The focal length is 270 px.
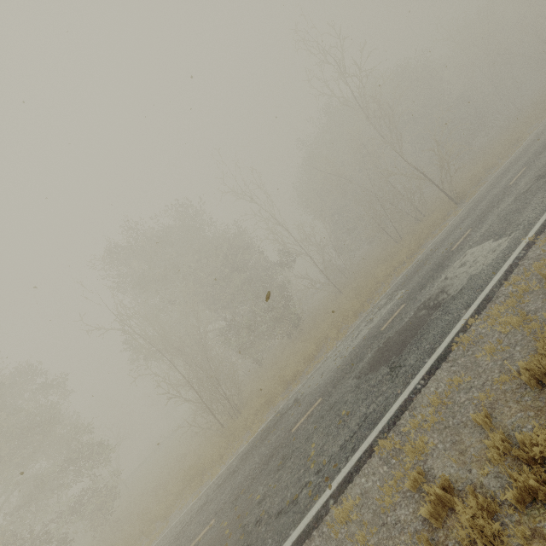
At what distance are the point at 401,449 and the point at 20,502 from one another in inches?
971

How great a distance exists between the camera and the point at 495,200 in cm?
1298

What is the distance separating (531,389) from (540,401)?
0.29 m

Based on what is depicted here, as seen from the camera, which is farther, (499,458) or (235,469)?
(235,469)

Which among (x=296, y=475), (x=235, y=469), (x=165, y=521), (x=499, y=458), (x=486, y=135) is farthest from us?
(x=486, y=135)

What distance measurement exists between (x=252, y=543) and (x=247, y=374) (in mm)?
22645

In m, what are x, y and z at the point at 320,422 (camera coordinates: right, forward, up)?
(1.46, 8.45, -4.63)

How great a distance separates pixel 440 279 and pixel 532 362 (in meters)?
6.31

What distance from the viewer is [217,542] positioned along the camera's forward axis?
7.41m

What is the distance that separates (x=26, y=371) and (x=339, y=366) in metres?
21.1

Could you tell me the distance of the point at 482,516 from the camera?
134 inches

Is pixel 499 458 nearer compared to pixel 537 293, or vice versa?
pixel 499 458

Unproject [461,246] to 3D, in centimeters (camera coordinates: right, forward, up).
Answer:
(785, 1134, 108)

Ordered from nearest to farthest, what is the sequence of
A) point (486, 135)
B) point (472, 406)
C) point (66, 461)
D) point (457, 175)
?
point (472, 406)
point (66, 461)
point (457, 175)
point (486, 135)

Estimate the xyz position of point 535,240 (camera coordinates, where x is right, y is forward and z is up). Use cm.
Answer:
(753, 784, 94)

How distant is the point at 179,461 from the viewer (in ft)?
64.1

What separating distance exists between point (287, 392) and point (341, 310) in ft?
22.4

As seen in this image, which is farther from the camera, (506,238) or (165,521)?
(165,521)

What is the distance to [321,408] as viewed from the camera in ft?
30.2

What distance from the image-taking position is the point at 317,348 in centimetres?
1639

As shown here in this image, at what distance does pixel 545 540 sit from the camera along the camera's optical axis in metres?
3.03
